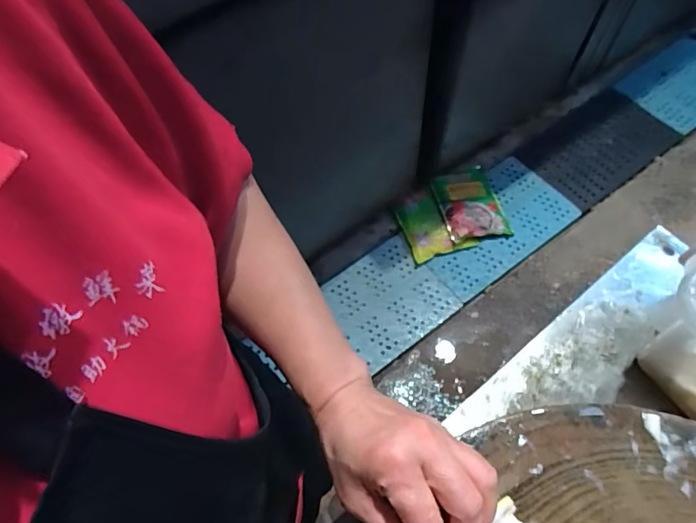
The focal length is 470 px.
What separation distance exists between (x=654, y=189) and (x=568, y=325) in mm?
1289

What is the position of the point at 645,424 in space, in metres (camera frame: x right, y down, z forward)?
(0.209, 0.114, 0.333)

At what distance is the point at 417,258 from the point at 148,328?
4.031ft

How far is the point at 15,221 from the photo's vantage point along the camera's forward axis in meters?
0.16

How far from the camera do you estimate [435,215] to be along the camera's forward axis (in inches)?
56.63

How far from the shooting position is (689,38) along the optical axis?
6.040 ft

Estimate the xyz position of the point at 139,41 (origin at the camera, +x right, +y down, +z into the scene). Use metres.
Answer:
(-0.098, -0.103, 0.223)

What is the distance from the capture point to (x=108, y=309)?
0.18 metres

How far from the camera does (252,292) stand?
346 millimetres

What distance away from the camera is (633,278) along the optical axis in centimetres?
51.1

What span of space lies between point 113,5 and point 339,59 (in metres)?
0.55

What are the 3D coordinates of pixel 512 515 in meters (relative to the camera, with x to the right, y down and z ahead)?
(0.107, 0.164, 0.307)

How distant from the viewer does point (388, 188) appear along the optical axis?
4.831ft

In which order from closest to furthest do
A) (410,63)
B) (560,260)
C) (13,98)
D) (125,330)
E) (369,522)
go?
1. (13,98)
2. (125,330)
3. (369,522)
4. (410,63)
5. (560,260)

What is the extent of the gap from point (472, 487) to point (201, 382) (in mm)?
172

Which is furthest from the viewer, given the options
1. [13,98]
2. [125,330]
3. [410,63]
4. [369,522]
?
[410,63]

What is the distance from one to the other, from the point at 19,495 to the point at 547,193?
1545mm

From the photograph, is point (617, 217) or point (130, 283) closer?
point (130, 283)

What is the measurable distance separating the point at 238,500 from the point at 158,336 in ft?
0.39

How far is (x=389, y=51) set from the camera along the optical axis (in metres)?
1.20

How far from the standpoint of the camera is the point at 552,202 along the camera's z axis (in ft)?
4.84

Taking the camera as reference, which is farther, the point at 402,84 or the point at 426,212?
the point at 426,212

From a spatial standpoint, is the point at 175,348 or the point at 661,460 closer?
the point at 175,348
